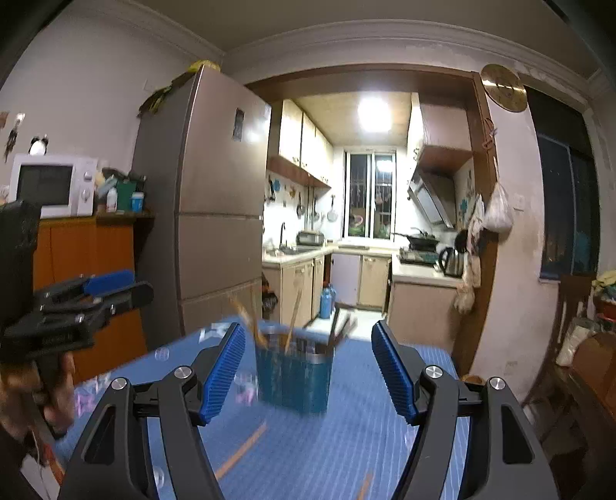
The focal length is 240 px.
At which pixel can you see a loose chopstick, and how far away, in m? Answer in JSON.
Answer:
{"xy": [242, 450], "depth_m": 0.276}

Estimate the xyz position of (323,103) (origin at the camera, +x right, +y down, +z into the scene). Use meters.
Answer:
(0.172, -1.603, 2.012)

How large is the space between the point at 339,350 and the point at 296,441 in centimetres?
35.2

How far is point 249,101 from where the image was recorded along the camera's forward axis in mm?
1011

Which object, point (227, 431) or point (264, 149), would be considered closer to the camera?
point (227, 431)

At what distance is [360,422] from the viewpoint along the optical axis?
354 mm

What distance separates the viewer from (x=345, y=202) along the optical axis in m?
3.514

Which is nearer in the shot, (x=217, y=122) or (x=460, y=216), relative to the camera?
(x=217, y=122)

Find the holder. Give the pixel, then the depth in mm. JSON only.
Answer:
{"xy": [294, 378], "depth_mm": 370}

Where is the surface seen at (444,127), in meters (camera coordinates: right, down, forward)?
(0.922, -0.908, 1.209)

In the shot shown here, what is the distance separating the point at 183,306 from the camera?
85.9 centimetres

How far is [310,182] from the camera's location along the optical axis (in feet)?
10.073

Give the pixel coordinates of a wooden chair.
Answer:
(569, 369)

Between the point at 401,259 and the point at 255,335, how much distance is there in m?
1.844

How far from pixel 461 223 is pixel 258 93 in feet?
6.225

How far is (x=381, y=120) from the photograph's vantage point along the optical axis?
225.0 cm

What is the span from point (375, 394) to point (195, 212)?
2.882 feet

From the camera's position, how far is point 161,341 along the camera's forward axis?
96.9cm

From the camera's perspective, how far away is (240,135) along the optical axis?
1.017 meters
